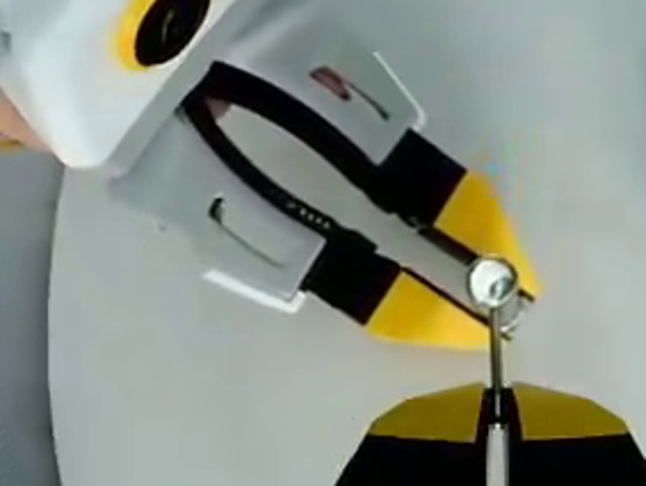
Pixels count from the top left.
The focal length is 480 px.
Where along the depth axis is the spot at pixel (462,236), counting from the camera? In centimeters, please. 13.8
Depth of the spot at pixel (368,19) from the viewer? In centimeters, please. 22.8
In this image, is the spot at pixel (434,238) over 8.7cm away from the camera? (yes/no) Yes
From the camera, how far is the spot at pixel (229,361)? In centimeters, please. 20.5
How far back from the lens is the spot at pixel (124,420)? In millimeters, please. 219
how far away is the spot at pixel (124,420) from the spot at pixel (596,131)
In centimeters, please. 25.9
